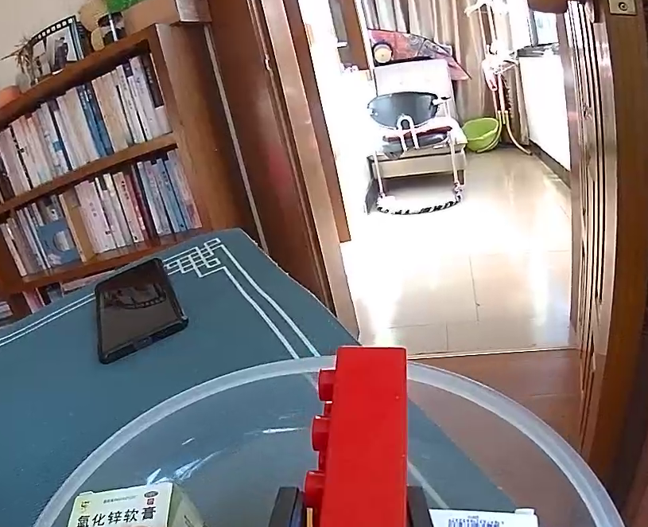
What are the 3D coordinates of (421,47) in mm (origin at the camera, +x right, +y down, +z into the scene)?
(892, -2156, 4405)

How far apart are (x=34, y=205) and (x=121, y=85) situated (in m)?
0.47

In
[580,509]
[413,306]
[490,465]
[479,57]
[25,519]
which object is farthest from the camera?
[479,57]

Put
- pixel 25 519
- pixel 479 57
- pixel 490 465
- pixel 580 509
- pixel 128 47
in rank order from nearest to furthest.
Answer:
pixel 580 509 → pixel 490 465 → pixel 25 519 → pixel 128 47 → pixel 479 57

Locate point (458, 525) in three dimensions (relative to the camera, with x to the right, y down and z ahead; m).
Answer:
(0.044, 0.084, 0.139)

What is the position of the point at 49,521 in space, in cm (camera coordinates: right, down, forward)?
(-11.5, 9.7, 15.6)

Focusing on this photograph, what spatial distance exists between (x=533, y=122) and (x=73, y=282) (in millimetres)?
3853

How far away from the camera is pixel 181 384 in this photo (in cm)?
29.5

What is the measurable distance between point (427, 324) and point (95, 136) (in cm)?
129.7

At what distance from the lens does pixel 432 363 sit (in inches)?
61.02

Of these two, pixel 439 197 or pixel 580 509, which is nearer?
pixel 580 509

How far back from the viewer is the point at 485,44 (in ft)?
13.60

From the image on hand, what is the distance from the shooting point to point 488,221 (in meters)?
2.65

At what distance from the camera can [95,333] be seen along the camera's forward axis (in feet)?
1.31

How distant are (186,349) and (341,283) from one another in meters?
1.25

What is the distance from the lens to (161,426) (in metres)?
0.20

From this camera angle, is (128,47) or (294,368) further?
(128,47)

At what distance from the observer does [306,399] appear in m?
0.21

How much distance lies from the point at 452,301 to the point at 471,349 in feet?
1.15

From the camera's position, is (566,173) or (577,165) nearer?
(577,165)

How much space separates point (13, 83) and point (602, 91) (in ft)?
4.98

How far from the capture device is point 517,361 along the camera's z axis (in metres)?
1.44

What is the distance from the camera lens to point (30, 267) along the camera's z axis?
4.446 ft
